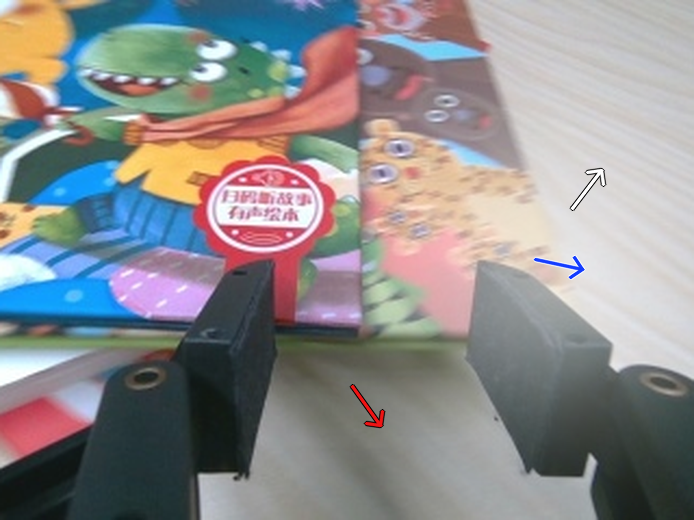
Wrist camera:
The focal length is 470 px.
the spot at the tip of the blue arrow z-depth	18 centimeters
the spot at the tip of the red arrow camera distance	14 centimeters
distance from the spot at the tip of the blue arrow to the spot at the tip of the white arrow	5 centimeters
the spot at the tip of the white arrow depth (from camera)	20 centimeters
